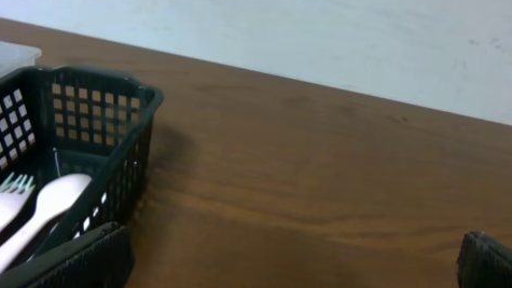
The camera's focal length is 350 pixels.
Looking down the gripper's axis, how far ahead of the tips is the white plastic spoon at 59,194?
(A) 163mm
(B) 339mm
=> (A)
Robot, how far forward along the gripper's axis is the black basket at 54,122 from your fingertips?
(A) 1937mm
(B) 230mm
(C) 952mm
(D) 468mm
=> (B)
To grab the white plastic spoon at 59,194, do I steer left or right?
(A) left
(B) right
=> (A)
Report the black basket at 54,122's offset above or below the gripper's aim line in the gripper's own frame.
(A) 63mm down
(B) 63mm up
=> (A)
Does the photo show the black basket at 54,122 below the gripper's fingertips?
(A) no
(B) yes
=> (A)
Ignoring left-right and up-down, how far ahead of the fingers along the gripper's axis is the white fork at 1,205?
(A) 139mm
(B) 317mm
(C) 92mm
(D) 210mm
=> (A)
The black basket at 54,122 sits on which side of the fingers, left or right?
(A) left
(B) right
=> (A)
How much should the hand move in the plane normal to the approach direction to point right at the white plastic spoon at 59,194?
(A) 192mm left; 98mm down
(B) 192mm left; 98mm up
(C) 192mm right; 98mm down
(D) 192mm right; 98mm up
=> (A)
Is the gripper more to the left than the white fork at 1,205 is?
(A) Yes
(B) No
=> (B)
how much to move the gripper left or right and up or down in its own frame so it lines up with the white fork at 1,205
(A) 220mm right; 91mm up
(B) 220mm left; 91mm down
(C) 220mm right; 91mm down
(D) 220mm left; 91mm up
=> (B)
